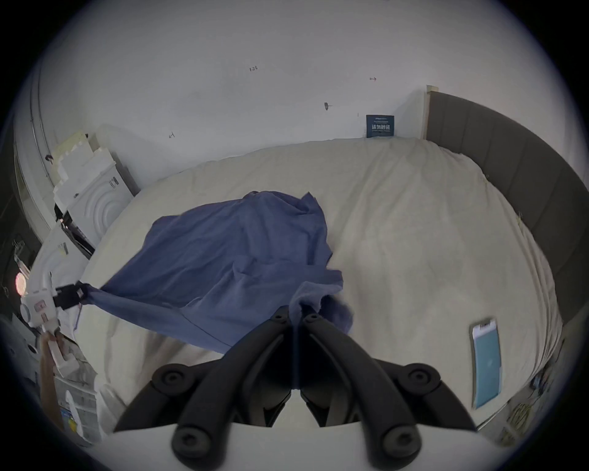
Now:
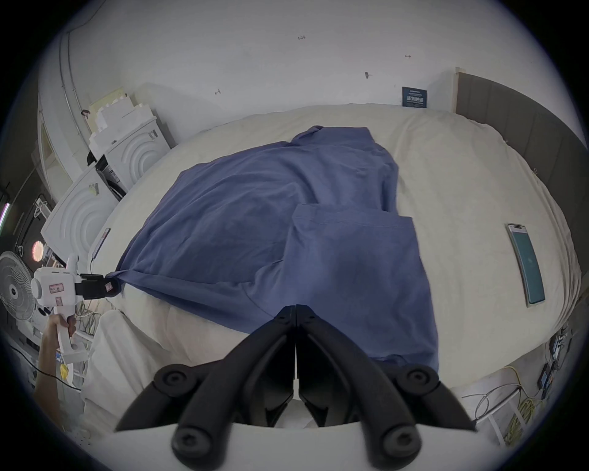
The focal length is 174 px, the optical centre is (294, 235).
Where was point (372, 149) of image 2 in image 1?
[314, 250]
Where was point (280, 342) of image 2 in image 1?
on the gripper
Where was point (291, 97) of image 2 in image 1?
[246, 139]
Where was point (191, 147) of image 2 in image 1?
[147, 205]
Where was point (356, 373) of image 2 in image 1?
on the gripper
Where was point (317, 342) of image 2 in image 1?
on the gripper
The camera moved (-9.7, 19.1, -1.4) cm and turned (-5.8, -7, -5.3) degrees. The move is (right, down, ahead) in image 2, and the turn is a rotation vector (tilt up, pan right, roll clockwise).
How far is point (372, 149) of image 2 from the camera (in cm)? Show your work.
Match in image 1: (314, 250)
Lens distortion: too large to triangulate
Depth by eye ≈ 33.3 cm
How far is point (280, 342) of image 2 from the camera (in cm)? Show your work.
Match in image 1: it moves with the camera, so can't triangulate
Depth by eye ≈ 7.2 cm
